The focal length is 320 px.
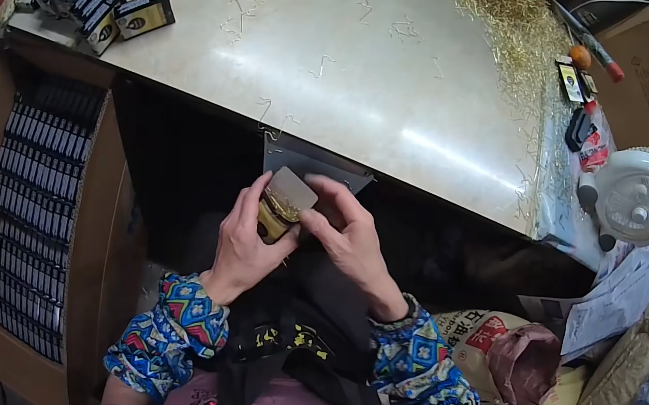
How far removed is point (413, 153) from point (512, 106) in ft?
0.77

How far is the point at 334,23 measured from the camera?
0.40 metres

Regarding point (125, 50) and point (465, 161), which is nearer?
point (125, 50)

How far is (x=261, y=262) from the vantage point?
34.9 centimetres

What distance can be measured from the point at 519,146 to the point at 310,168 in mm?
358

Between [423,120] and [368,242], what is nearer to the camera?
[368,242]

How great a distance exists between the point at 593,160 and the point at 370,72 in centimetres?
53.9

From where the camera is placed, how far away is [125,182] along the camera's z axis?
1.641 feet

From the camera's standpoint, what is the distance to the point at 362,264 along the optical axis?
0.33m

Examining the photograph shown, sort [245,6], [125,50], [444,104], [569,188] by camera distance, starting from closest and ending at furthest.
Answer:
[125,50] → [245,6] → [444,104] → [569,188]

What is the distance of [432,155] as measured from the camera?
16.61 inches

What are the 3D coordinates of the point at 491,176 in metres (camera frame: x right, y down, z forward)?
(0.258, -0.037, 0.445)

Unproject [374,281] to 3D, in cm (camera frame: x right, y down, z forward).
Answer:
(5.4, 8.8, 34.1)

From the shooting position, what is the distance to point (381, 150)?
40.2 cm

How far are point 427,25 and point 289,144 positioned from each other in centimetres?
29.6

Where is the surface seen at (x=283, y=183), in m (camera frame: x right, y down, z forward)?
(-0.047, -0.022, 0.365)

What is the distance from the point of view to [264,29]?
14.55 inches

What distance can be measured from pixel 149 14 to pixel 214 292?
0.35 metres

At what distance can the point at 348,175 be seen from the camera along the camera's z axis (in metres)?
0.41

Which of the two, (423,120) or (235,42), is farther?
(423,120)

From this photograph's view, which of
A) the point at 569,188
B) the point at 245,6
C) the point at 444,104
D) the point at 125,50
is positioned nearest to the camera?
the point at 125,50

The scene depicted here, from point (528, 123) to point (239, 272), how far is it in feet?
1.72

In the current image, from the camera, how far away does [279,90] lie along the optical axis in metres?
0.37
